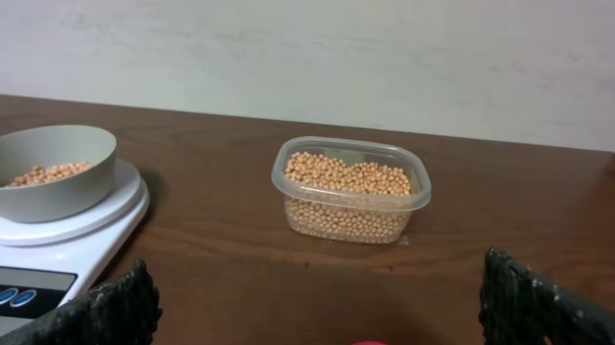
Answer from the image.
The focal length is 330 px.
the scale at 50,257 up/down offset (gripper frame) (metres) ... down 0.107
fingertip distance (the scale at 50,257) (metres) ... 0.284
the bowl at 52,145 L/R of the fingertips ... left
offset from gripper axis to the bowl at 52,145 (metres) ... left 0.271 and down 0.044
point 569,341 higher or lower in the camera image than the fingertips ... lower
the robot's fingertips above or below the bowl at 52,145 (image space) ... below
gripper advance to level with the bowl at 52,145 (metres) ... 0.249
